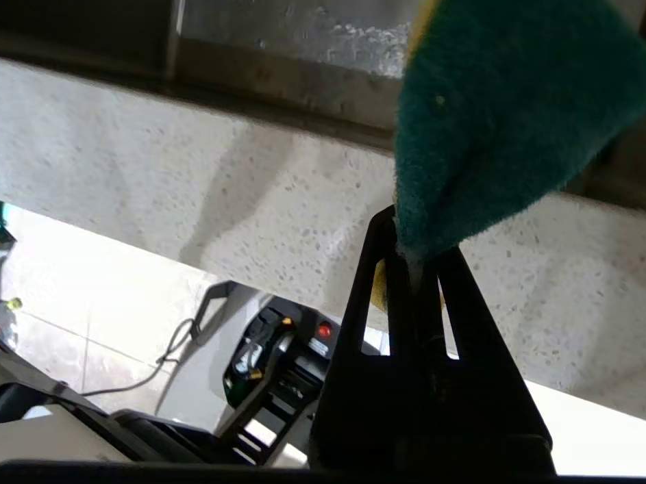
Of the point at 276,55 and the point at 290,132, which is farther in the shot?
the point at 276,55

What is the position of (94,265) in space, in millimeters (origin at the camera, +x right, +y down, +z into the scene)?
(-716, 74, 1468)

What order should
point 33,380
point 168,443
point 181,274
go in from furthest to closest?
point 181,274, point 168,443, point 33,380

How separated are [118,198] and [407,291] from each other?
26.5 centimetres

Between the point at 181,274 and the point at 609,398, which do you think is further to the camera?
the point at 181,274

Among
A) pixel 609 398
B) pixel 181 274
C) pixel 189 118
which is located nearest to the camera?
pixel 609 398

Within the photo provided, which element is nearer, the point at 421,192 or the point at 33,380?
the point at 421,192

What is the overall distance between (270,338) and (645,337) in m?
0.888

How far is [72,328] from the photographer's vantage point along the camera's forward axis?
155.1cm

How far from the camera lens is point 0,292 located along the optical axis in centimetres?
164.9

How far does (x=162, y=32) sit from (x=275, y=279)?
0.370 meters

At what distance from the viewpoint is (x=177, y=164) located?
0.936 feet

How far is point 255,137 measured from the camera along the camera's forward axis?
263mm

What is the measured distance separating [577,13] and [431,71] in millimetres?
36

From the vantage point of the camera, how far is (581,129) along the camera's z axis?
9.4 centimetres

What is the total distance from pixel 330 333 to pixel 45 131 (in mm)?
728

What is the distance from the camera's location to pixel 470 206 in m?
0.093

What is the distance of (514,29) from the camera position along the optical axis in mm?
87

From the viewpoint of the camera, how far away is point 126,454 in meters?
0.404

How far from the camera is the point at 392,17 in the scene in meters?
0.426

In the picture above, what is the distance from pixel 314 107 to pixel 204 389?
829mm

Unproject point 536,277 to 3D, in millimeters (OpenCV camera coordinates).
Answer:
(111, 19, 221)

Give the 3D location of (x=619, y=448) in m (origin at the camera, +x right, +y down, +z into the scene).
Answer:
(0.702, 0.489, 0.975)
